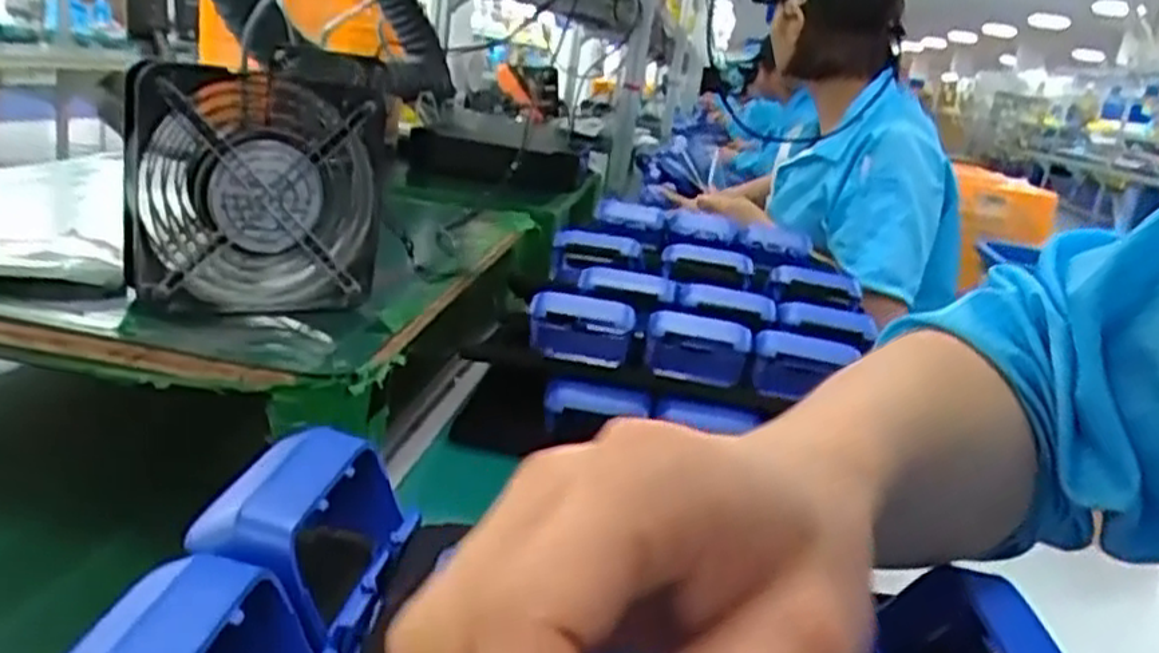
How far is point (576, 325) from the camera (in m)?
0.680
